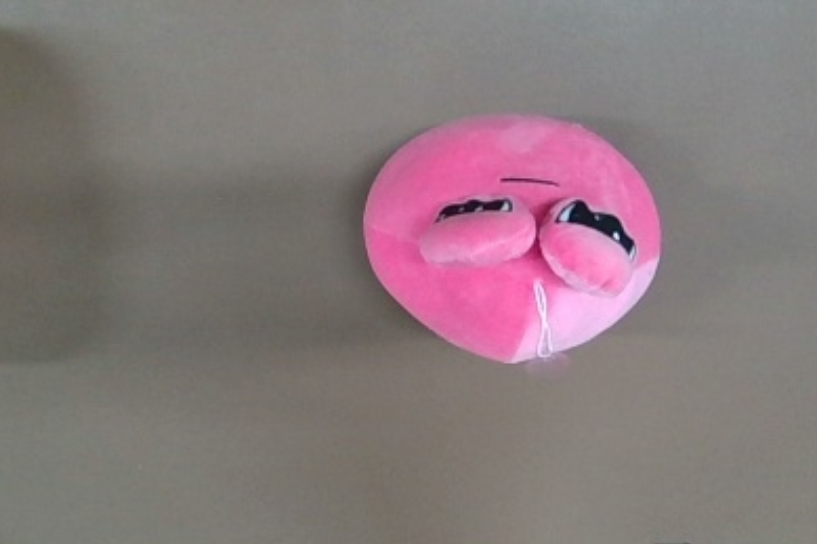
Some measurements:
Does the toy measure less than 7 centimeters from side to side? No.
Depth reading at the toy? Approximately 41.6 centimeters.
